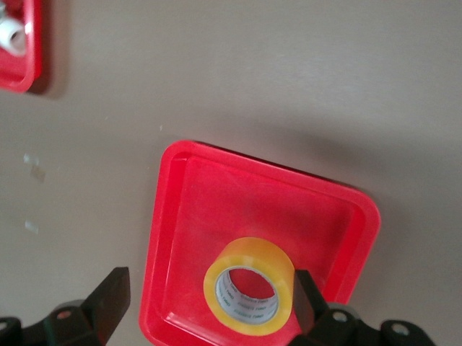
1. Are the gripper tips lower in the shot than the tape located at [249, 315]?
no
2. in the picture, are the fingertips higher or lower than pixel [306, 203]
lower
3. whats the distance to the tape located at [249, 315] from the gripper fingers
23.7 centimeters
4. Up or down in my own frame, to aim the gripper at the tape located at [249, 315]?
down
